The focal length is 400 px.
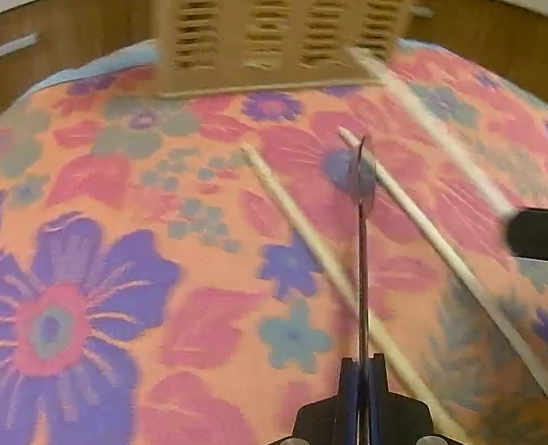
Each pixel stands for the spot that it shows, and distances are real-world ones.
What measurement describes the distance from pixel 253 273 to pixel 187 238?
0.119 feet

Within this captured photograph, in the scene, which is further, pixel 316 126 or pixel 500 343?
pixel 316 126

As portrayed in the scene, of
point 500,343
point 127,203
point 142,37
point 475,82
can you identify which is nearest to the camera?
point 500,343

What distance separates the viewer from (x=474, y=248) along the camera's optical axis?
0.187 m

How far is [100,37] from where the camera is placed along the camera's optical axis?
1.260 ft

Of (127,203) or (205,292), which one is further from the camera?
(127,203)

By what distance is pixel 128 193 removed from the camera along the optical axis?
0.200m

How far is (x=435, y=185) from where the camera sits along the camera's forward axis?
8.62 inches

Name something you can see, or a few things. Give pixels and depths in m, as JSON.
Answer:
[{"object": "thin metal spoon", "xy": [362, 244], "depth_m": 0.174}, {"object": "flowered tablecloth", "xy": [60, 309], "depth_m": 0.153}]

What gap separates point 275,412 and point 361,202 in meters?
0.104

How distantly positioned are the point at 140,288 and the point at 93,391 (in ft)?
0.157

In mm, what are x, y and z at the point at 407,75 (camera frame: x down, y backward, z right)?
(-132, -320, 110)

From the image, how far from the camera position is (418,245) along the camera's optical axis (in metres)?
0.186

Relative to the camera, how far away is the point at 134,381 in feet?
0.444

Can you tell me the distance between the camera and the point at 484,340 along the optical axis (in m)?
0.151

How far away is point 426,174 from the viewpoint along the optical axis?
0.225 meters

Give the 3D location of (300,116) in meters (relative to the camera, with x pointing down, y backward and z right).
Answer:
(-0.069, -0.256, 0.015)

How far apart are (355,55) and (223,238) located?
182mm
